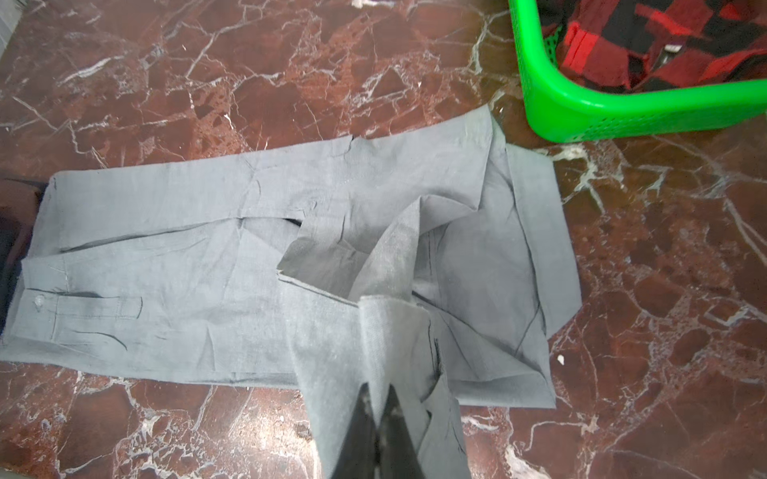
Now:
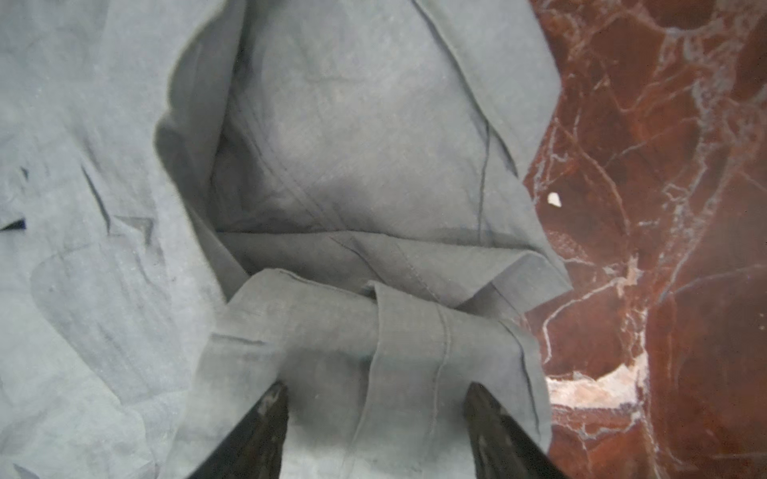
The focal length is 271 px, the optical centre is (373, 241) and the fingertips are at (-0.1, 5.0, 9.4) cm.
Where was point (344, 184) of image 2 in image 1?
[459, 292]
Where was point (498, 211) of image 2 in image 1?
[530, 346]
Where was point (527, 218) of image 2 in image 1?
[543, 359]
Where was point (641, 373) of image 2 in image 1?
out of view
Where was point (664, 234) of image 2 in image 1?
[616, 413]
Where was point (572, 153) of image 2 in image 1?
[577, 341]
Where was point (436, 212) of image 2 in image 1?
[497, 330]
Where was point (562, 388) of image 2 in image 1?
[530, 473]
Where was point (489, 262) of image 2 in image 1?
[517, 366]
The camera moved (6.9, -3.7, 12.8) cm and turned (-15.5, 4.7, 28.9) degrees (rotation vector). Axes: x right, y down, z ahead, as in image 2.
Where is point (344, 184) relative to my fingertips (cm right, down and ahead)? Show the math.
In image 1: (459, 292)
Lens distortion: small
Without the rotation = (459, 292) rotated by (15.5, -4.7, -28.9) degrees = (432, 179)
Shift in x = 432 - 344 = 88 px
Pixels from centre = 432 - 373 = 59 px
Depth = (focal length · move right - pixels from centre · move ahead) / shift = (271 · 6.9 - 59 · 12.8) / 88 = (1869.9 - 755.2) / 88 = 1114.7 / 88 = 12.7 cm
Right of the camera ≈ -1.4 cm
Down from the camera ≈ -2.5 cm
From the fingertips = (right, down, depth) - fingertips = (-1.4, -2.5, 12.7) - (-0.1, 5.0, 9.4) = (-1.3, -7.5, 3.3) cm
Would the fingertips close on that exact spot? no
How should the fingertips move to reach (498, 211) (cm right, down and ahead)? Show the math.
In image 1: (530, 346)
Lens distortion: small, but non-square pixels can throw off triangulation
Estimated depth ≈ 12.7 cm
Right of the camera = (x - centre x) · depth / focal length = (498 - 373) · 12.7 / 271 = 5.9 cm
Down from the camera = (y - centre y) · depth / focal length = (211 - 241) · 12.7 / 271 = -1.4 cm
From the fingertips = (right, down, depth) - fingertips = (5.9, -1.4, 12.7) - (-0.1, 5.0, 9.4) = (6.0, -6.4, 3.3) cm
Would the fingertips close on that exact spot? no
